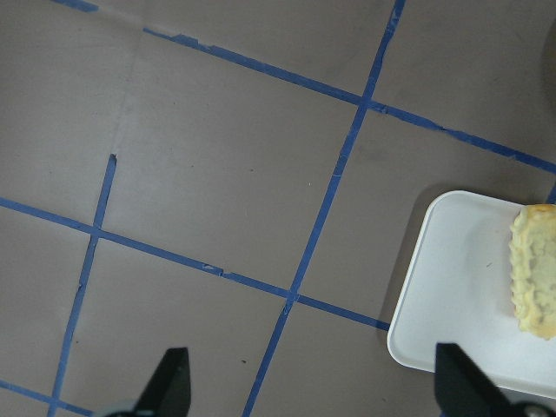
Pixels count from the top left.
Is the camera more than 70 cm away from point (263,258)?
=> no
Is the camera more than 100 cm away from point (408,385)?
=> no
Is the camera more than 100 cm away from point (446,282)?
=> no
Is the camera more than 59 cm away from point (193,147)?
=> no
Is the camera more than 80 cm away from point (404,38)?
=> no
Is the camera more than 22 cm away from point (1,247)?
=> yes
